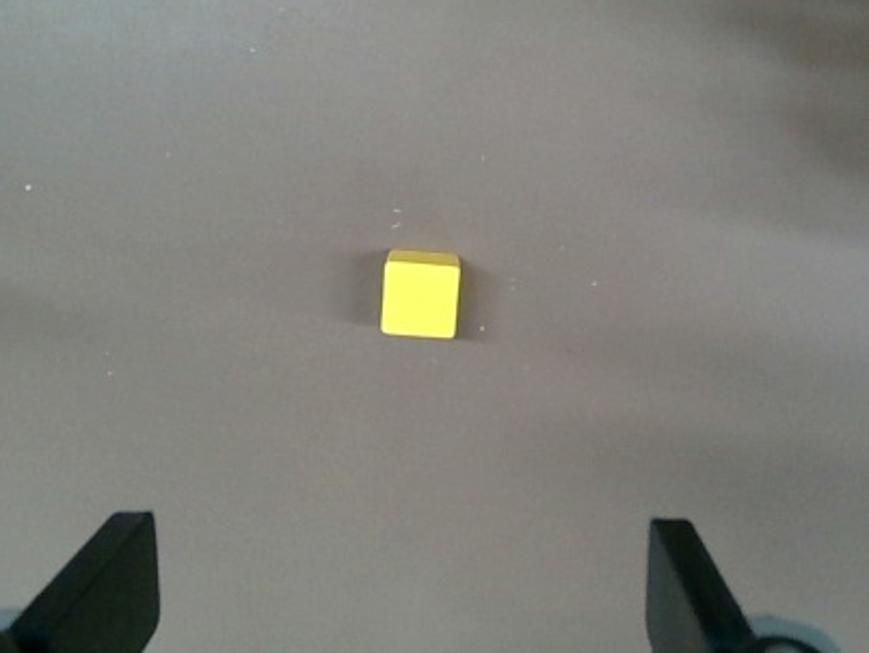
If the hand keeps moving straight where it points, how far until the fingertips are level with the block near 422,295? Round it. 40 cm.
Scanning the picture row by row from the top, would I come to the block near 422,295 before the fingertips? Yes.
